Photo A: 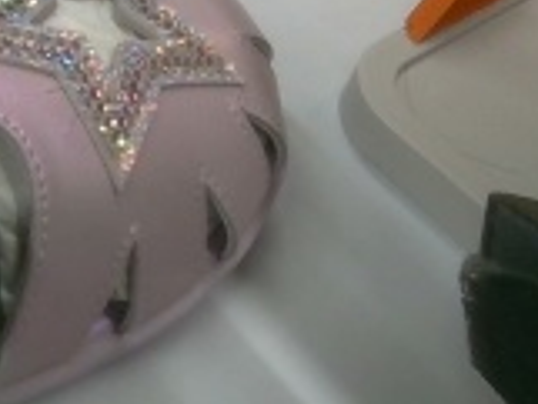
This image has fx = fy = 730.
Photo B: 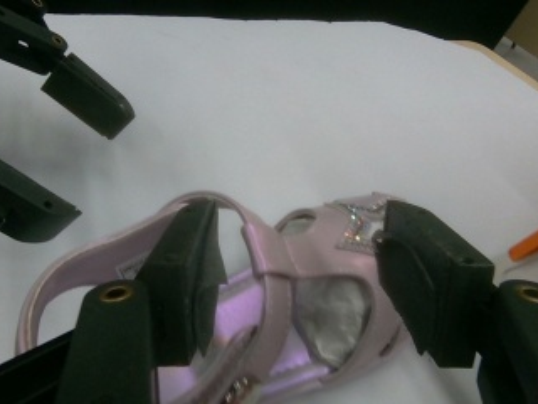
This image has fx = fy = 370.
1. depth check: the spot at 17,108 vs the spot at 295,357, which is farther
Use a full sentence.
Of the spot at 17,108 and the spot at 295,357, the camera is farther from the spot at 17,108.
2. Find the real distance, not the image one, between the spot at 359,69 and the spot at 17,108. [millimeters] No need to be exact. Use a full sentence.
The distance of the spot at 359,69 from the spot at 17,108 is about 281 mm.
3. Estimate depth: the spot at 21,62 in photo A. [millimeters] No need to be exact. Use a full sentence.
In camera coordinates, the spot at 21,62 in photo A has a depth of 98 mm.
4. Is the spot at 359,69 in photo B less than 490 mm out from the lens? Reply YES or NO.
YES
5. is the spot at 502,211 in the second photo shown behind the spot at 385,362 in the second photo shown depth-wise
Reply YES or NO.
YES
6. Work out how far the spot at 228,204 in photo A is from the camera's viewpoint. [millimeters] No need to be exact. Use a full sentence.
From where the picture was taken, the spot at 228,204 in photo A is about 126 mm away.
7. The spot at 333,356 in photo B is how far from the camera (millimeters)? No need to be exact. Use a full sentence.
The scene depth at the spot at 333,356 in photo B is 116 mm.
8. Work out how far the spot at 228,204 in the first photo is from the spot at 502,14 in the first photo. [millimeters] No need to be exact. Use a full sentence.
As the crow flies, the spot at 228,204 in the first photo to the spot at 502,14 in the first photo is 121 mm.
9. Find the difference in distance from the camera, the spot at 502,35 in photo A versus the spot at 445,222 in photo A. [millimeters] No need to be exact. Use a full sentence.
The extra depth of the spot at 502,35 in photo A over the spot at 445,222 in photo A is 36 mm.
